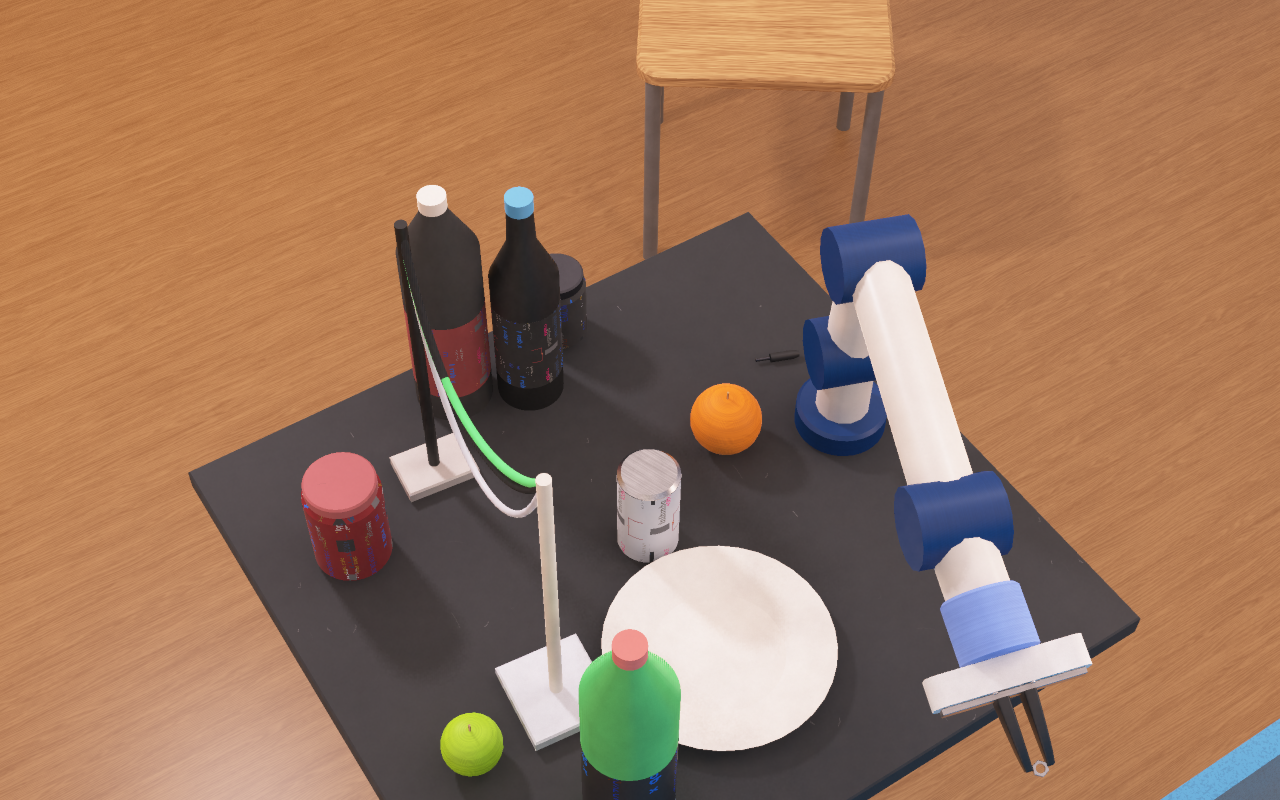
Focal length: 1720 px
Next: pixel 356,793 or the jar at pixel 346,516, which is closer to the camera?

The jar at pixel 346,516

Please verify whether the lens is less than 4 m from pixel 273,589.

Yes

Between the bottle at pixel 526,311 and the plate at pixel 732,642, how far is it?

Around 0.4 m

